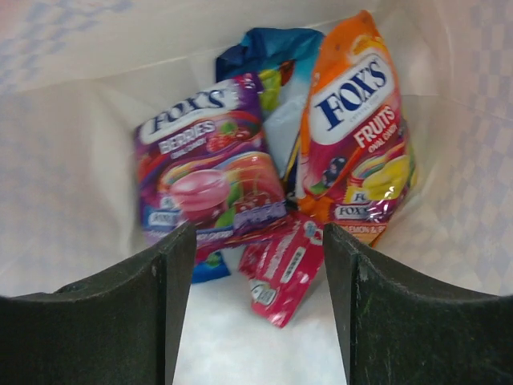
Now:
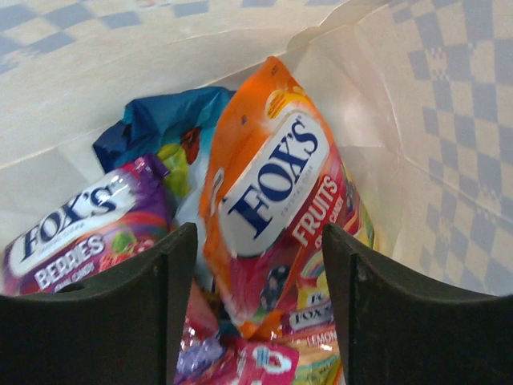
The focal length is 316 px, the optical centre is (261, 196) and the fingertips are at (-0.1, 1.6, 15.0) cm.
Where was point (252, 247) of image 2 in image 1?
[324, 137]
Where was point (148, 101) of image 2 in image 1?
[264, 31]
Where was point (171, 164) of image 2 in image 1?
[268, 84]
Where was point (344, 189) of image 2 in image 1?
[399, 120]
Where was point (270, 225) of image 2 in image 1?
[340, 125]
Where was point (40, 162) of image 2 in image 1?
[174, 67]
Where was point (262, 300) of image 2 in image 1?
[323, 177]
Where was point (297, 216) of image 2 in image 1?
[361, 125]
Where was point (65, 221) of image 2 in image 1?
[188, 109]
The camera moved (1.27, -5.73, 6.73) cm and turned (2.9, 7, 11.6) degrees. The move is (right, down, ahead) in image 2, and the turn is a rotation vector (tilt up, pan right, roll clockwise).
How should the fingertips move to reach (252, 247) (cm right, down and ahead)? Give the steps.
Same point in image 1: (324, 137)
Lens distortion: small
Without the rotation = (324, 137) rotated by (-2.9, -7, -11.6) degrees = (273, 147)
Disparity in y = 147 - 247 = -100 px
Pixels from centre = 147 - 196 = -49 px
Depth = (focal length * move down - pixels from centre * move ahead) / disparity = (316 * (-5.73) - (-49) * 6.73) / (-100) = (-1810.68 - (-329.77)) / (-100) = -1480.91 / (-100) = 14.8 cm
Right of the camera = (x - centre x) * depth / focal length = (252 - 261) * 14.8 / 316 = -0.4 cm
Down from the camera = (y - centre y) * depth / focal length = (247 - 196) * 14.8 / 316 = 2.4 cm
Offset = (right, down, depth) - fingertips = (-0.4, 2.4, 14.8) - (-0.1, 1.6, 15.0) = (-0.3, 0.8, -0.2) cm
If I closed now, would that point be between the fingertips? yes
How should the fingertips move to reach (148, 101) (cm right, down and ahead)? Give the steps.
Same point in image 1: (264, 31)
Lens distortion: small
Without the rotation = (264, 31) rotated by (-2.9, -7, -11.6) degrees = (195, 55)
Disparity in x = 195 - 148 = 47 px
Pixels from centre = 195 - 261 = -66 px
Depth = (focal length * move right - pixels from centre * move ahead) / disparity = (316 * 1.27 - (-66) * 6.73) / 47 = (401.32 - (-444.18)) / 47 = 845.5 / 47 = 18.0 cm
Right of the camera = (x - centre x) * depth / focal length = (148 - 261) * 18.0 / 316 = -6.4 cm
Down from the camera = (y - centre y) * depth / focal length = (101 - 196) * 18.0 / 316 = -5.4 cm
Offset = (right, down, depth) - fingertips = (-6.4, -5.4, 18.0) - (-0.1, 1.6, 15.0) = (-6.3, -7.0, 3.0) cm
If I closed now, would that point be between the fingertips? no
